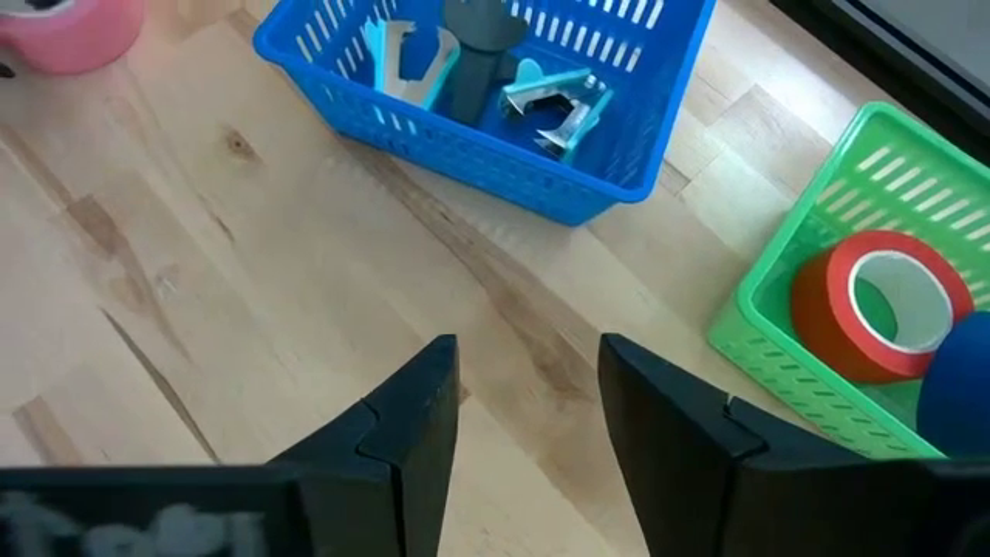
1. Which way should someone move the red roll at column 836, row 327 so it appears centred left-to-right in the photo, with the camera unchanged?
left
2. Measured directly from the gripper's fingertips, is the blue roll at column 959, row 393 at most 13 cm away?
no
